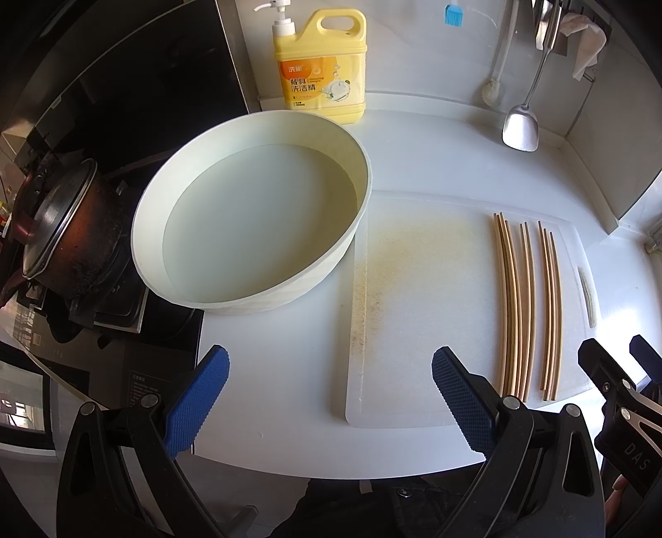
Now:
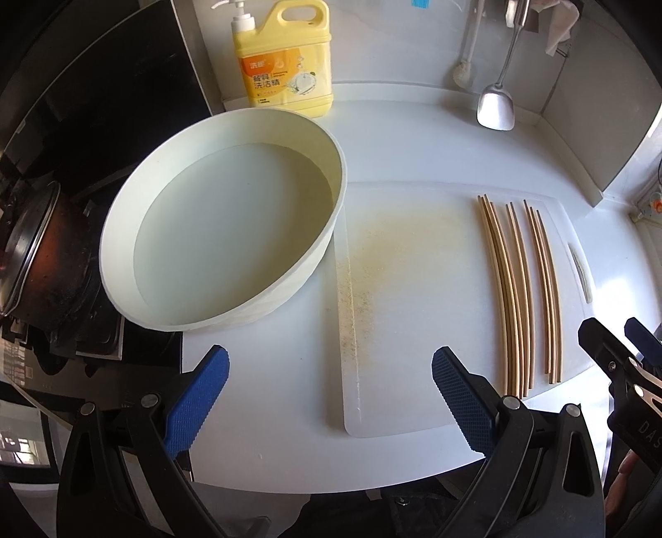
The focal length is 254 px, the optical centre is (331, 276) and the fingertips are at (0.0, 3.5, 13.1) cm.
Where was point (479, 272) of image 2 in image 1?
[486, 285]
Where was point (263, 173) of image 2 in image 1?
[294, 173]
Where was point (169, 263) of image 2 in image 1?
[197, 247]
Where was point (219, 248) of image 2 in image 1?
[246, 239]
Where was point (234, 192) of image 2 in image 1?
[265, 188]
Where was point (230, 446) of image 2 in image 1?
[233, 424]
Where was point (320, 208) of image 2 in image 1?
[344, 212]
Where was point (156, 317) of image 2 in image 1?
[179, 295]
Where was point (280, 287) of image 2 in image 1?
[301, 279]
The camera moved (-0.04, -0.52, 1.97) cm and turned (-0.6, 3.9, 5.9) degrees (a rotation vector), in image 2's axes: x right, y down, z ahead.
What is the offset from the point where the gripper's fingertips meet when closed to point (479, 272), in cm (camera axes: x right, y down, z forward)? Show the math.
Match in image 1: (486, 285)
Lens distortion: too large to triangulate
Depth by eye ~ 24.0 cm
Right of the camera ~ 15.9 cm
Down from the camera ~ -0.5 cm
Offset = (right, down, depth) - fingertips = (15.9, -0.5, 24.0) - (0.0, 3.5, 13.1) = (15.9, -4.0, 10.9) cm
Between the fingers? no
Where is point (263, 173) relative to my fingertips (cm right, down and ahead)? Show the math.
Match in image 1: (294, 173)
Lens distortion: small
Without the rotation = (294, 173) rotated by (0.6, -3.9, -5.9) degrees = (265, 174)
Shift in x = 265 - 263 = 2 px, too small to triangulate
Depth by eye ~ 28.8 cm
Right of the camera ~ -8.4 cm
Down from the camera ~ -12.8 cm
Offset = (right, down, depth) - fingertips = (-8.4, -12.8, 28.8) - (0.0, 3.5, 13.1) = (-8.4, -16.3, 15.7) cm
Between the fingers? no
